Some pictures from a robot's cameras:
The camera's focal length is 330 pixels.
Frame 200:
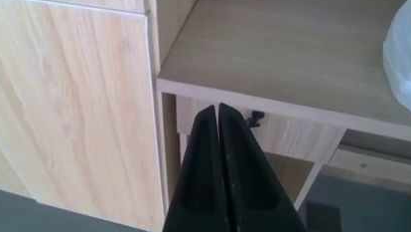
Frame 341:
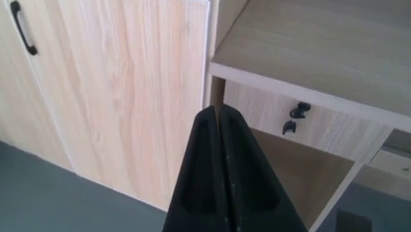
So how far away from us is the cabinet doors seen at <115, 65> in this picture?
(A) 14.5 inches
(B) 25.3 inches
B

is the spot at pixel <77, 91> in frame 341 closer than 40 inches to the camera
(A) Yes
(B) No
A

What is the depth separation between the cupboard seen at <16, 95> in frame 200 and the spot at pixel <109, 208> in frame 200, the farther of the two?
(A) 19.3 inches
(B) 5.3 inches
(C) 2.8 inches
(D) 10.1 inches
D

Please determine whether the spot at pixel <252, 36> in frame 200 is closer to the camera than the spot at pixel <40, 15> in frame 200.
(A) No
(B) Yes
A

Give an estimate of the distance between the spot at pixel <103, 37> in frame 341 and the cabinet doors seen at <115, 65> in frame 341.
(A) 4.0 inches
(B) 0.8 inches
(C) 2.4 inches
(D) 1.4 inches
C

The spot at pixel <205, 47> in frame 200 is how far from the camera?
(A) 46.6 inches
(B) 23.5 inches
B

